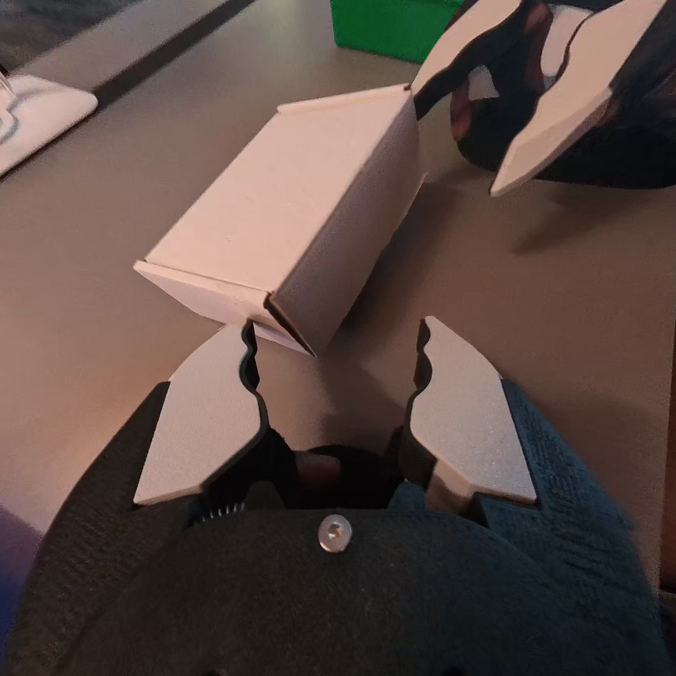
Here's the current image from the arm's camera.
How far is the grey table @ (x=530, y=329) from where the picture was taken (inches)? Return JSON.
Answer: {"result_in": 7.2}
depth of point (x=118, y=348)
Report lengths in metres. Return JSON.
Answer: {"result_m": 0.194}
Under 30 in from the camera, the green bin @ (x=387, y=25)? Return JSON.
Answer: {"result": true}
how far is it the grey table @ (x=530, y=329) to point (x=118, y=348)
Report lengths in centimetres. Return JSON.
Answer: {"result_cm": 27.5}
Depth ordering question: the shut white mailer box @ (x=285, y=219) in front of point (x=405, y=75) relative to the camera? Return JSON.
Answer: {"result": true}
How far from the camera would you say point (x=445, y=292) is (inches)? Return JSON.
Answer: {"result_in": 7.8}
